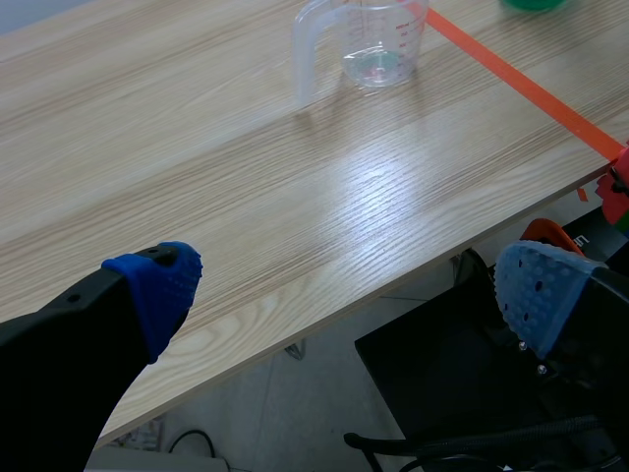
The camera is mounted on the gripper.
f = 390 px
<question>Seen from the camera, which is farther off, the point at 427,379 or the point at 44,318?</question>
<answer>point at 427,379</answer>
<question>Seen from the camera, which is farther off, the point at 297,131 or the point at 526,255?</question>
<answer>point at 297,131</answer>
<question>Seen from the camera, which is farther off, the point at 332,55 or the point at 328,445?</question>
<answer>point at 328,445</answer>
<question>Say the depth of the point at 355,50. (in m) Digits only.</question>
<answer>0.345</answer>
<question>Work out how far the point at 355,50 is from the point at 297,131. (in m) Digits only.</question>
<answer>0.088</answer>
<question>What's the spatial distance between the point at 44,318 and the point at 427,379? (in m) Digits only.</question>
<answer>0.454</answer>
